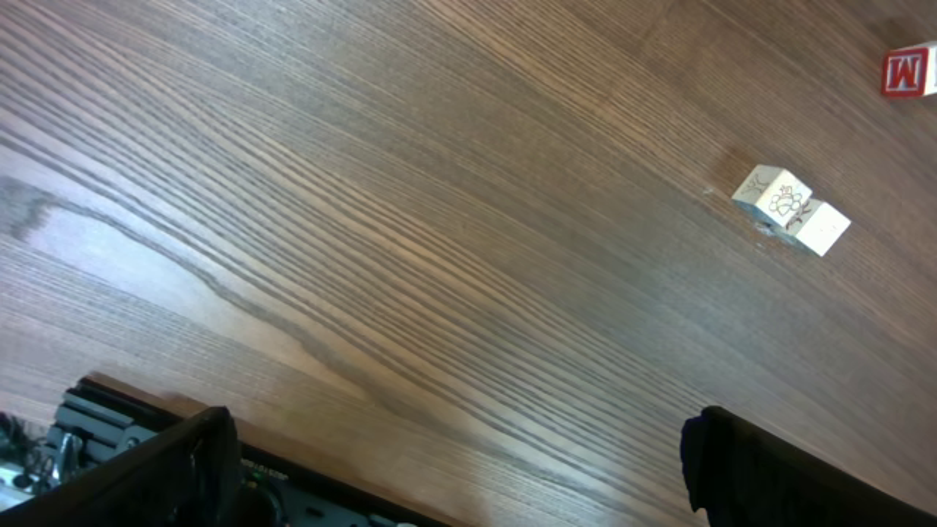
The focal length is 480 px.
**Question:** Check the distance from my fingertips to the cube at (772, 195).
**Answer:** 31.9cm

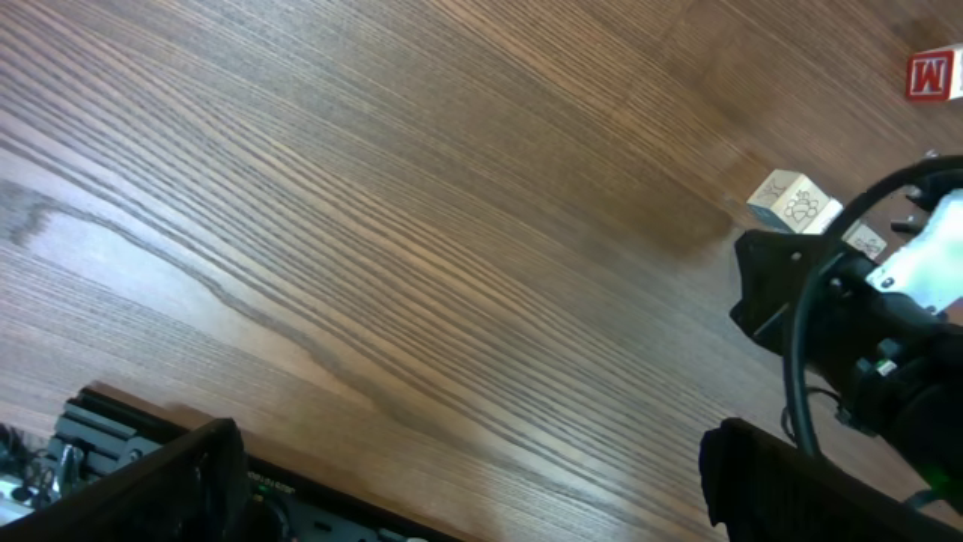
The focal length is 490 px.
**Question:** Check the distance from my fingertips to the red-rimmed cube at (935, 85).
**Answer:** 40.0cm

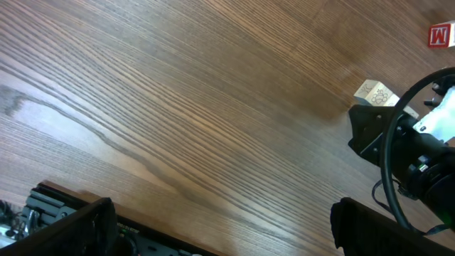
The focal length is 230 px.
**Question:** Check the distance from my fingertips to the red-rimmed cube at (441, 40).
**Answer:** 40.0cm

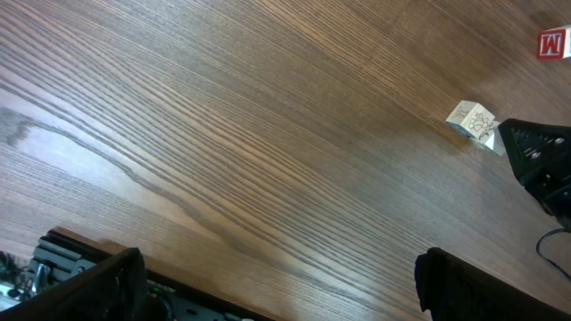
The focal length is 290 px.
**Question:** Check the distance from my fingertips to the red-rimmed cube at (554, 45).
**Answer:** 40.3cm

